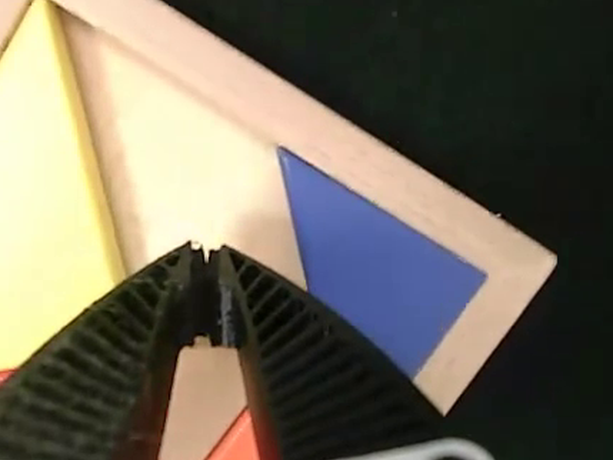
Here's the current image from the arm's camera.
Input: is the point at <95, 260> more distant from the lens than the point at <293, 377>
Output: yep
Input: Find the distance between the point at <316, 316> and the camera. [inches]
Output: 4.3 inches
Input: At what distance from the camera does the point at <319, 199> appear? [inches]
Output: 5.2 inches
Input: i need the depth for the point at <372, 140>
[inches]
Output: 5.2 inches
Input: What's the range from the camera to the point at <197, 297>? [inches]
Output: 4.8 inches
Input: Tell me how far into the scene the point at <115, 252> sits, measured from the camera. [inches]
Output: 5.3 inches
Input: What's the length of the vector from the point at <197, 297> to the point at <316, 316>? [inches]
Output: 1.0 inches
